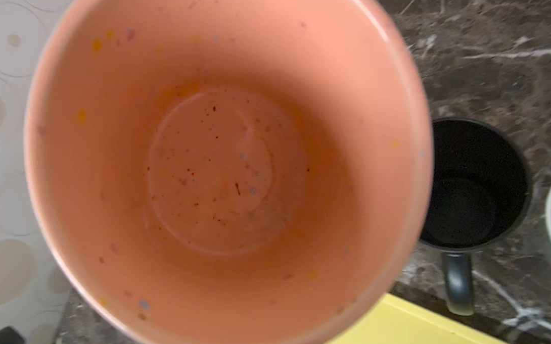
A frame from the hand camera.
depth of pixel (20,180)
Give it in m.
Estimated at 0.517 m.
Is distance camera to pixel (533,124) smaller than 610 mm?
Yep.
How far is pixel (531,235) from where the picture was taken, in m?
It's roughly 0.311 m from the lens.
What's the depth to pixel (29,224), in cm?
About 54.1 cm from the camera.
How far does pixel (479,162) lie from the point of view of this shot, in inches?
Estimated at 11.6 in.
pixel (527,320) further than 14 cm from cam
Yep.
